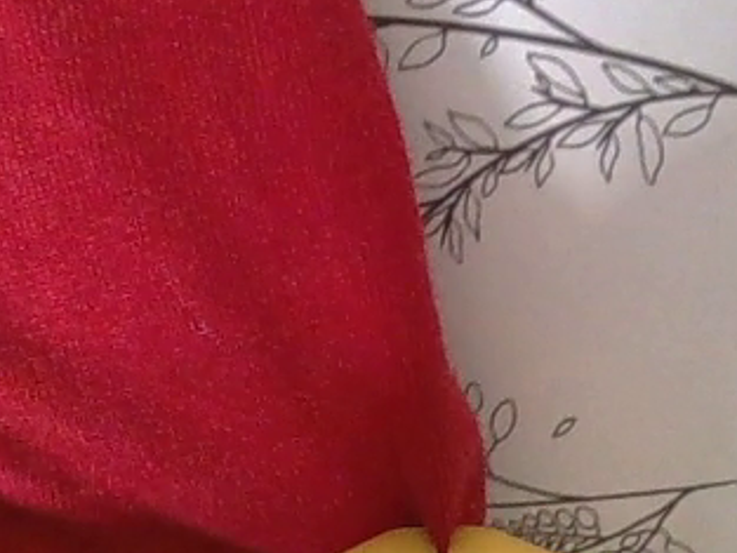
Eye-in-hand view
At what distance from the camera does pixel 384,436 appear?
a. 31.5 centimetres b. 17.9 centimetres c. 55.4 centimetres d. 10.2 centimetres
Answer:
d
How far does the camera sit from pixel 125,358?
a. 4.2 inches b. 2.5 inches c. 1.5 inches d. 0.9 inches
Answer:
a
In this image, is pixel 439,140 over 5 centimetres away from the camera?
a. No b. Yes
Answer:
b
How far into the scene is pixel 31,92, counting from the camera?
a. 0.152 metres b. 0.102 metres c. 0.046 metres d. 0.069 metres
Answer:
b
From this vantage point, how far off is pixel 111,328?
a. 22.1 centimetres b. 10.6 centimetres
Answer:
b
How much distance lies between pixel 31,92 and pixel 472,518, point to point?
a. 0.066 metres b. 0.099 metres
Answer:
a
